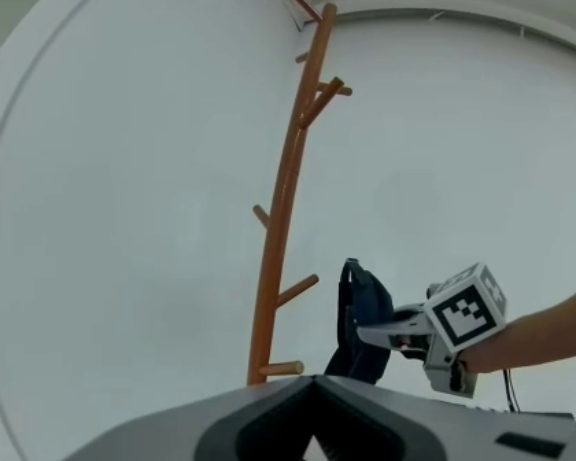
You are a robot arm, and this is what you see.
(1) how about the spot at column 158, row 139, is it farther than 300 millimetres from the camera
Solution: Yes.
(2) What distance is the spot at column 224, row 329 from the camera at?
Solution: 760 millimetres.
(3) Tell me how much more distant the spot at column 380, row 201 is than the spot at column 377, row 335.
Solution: 582 millimetres.
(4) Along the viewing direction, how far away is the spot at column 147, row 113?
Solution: 537 millimetres.
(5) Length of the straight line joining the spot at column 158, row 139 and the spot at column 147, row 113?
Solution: 84 millimetres.
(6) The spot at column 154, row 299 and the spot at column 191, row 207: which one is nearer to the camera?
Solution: The spot at column 154, row 299.
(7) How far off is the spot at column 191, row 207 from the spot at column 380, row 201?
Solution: 714 millimetres.
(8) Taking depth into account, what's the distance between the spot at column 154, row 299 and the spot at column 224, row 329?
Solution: 319 millimetres.
